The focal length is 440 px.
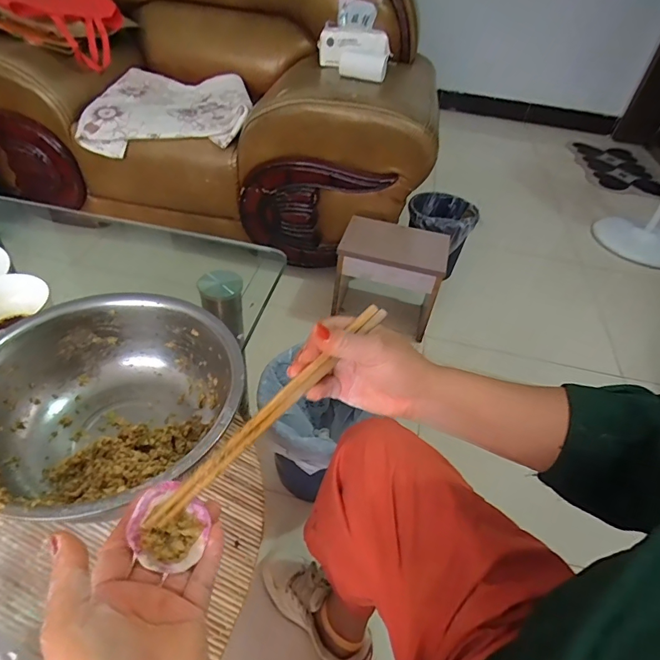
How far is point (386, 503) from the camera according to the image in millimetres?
490

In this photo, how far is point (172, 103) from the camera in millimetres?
1350

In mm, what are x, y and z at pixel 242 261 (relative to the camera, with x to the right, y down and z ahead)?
(-286, -225, 1413)

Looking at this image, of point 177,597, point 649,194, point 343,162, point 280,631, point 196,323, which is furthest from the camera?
point 649,194

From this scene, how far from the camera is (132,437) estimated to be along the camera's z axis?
0.496 m

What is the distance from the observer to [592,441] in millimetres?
370

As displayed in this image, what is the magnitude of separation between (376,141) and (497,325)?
2.627 feet

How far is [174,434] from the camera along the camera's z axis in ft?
1.702

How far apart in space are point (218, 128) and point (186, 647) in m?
1.257

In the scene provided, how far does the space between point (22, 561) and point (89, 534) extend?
0.058 m

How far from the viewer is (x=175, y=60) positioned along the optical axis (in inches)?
60.48

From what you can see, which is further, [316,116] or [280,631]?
[316,116]

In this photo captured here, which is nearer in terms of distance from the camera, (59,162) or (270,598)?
(270,598)

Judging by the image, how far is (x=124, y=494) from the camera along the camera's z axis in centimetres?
36.9

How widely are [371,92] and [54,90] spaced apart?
35.37 inches

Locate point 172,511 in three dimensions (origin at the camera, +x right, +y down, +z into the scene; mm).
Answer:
(-108, 124, 298)

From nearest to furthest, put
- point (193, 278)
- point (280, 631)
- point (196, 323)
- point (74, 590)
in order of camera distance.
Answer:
1. point (74, 590)
2. point (196, 323)
3. point (280, 631)
4. point (193, 278)

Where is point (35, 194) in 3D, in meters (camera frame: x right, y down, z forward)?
(-0.934, -0.431, 1.366)

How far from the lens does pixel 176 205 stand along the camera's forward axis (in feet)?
4.396

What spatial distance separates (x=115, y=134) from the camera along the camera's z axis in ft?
4.043

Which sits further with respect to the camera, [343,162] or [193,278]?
[193,278]

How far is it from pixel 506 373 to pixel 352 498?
0.977 meters

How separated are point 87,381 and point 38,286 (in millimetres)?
189
